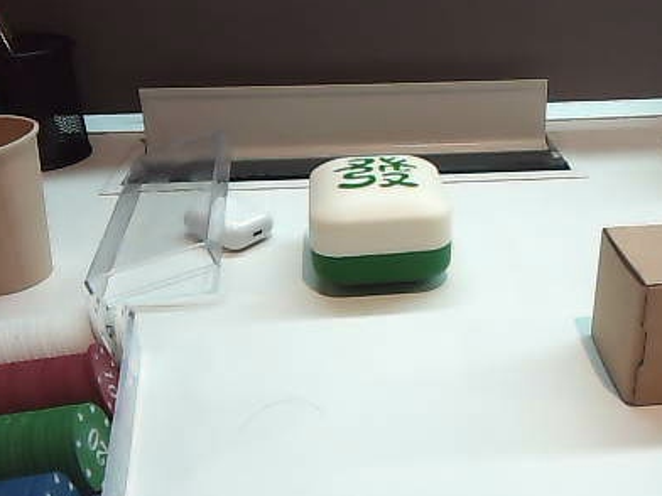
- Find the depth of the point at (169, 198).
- Its depth is about 63.0 centimetres.
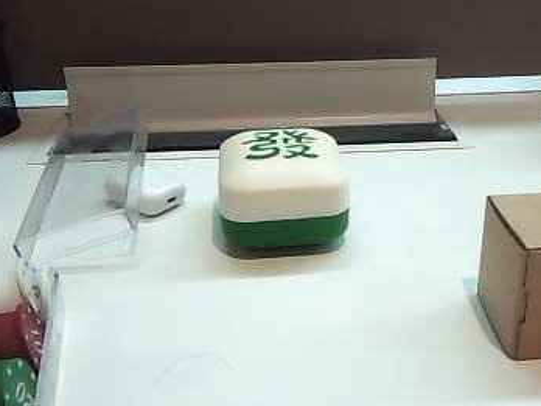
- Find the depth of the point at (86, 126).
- Its depth is about 71.7 centimetres.
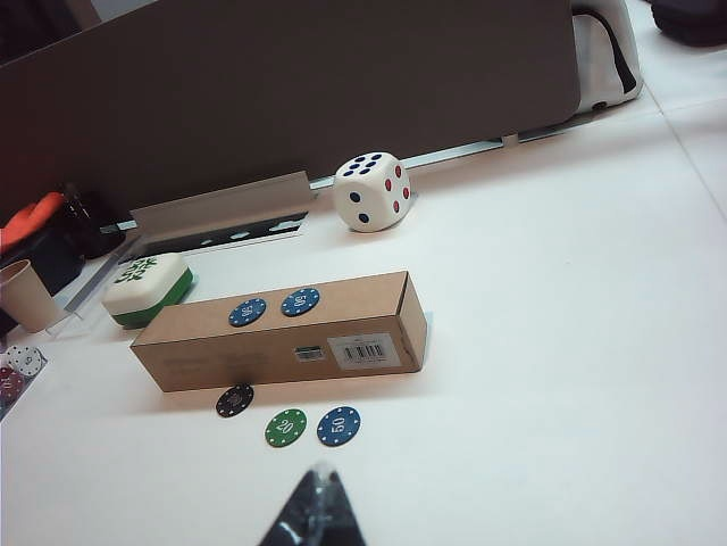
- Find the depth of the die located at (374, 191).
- Its depth is about 66.4 centimetres.
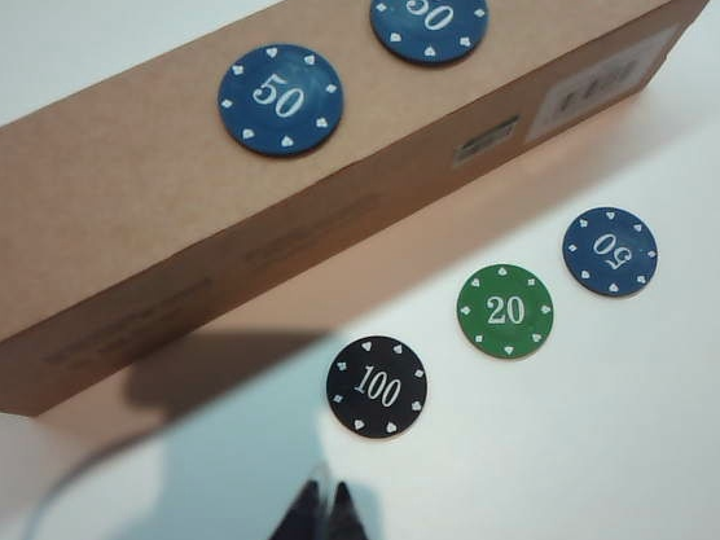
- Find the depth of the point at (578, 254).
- Its depth is about 24.2 centimetres.
